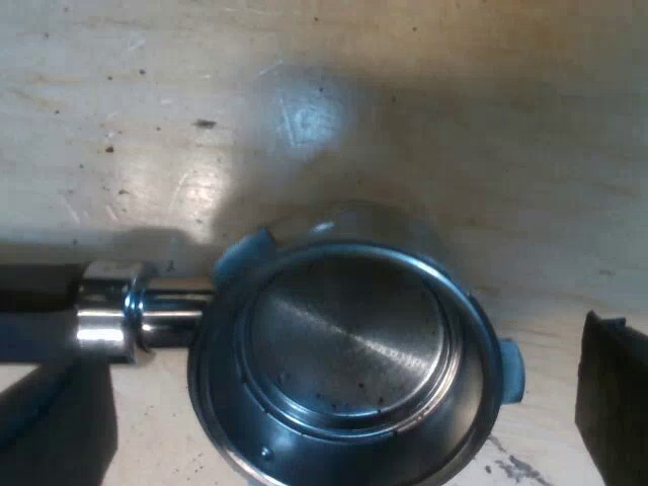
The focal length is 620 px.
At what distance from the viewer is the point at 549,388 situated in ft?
0.516

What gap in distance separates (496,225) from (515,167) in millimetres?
14

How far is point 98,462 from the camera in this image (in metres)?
0.099

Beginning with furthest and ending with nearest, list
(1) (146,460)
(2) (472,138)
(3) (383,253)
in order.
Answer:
(1) (146,460), (2) (472,138), (3) (383,253)

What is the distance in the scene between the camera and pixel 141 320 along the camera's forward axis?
14.0cm

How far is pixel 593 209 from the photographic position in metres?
0.140

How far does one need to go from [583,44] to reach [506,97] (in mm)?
18

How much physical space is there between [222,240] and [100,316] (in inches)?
1.30

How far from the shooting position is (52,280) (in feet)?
0.478

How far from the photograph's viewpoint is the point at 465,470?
0.555 feet

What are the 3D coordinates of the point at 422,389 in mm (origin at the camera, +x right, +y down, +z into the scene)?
(21, 32, 145)

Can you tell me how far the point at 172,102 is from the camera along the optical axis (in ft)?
0.463

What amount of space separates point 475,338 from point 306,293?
4.5 centimetres

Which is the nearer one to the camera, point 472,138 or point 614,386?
point 614,386

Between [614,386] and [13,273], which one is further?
[13,273]

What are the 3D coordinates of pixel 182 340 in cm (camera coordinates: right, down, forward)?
(-3.5, 2.0, 14.3)

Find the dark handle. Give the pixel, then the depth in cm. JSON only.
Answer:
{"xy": [34, 308], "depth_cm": 14.0}

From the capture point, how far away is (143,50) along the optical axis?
13.8 cm
